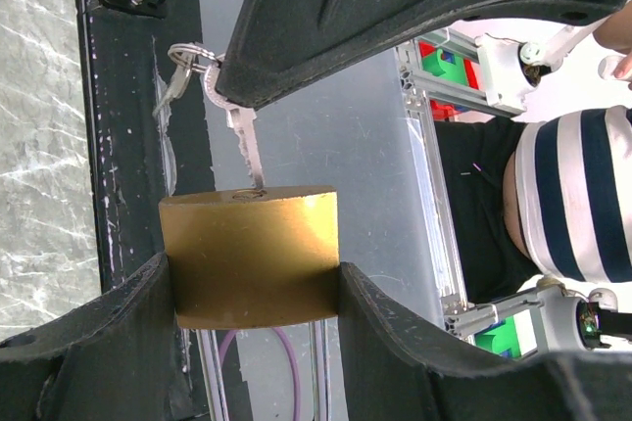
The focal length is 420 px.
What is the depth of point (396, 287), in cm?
62.1
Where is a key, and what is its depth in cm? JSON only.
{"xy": [239, 114], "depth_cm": 13.4}
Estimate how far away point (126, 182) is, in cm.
40.5
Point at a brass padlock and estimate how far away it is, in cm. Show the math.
Position in the image: (251, 240)
Endpoints: (170, 264), (337, 252)
Size in pixels = sqrt((337 - 170)**2 + (264 - 252)**2) = 167 px
Real size ~ 5.5 cm
Depth = focal length * real size / size in pixels = 420 * 5.5 / 167 = 13.8 cm
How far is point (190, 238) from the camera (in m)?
0.133
